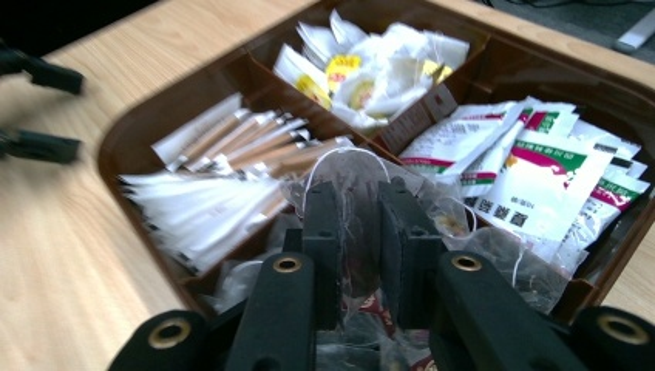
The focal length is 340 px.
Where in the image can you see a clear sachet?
(348, 175)

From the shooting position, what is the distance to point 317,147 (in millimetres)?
197

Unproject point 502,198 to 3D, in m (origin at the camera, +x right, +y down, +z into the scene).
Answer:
(0.096, 0.007, 0.183)

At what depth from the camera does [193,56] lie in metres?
0.352

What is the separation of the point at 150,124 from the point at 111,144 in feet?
0.090

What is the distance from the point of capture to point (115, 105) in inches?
12.54

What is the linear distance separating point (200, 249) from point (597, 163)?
8.14 inches

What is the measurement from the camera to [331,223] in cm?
8.3

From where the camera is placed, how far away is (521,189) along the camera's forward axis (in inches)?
7.12

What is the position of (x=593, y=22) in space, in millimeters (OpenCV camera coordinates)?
(1085, -662, 1355)

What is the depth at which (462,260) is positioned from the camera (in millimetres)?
72

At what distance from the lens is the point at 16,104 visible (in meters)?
0.335

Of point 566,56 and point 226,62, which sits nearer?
point 566,56

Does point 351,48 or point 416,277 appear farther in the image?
point 351,48

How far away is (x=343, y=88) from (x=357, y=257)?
145mm

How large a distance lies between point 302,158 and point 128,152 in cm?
11.4

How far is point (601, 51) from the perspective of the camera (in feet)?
0.982

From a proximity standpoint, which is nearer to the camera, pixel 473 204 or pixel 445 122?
pixel 473 204
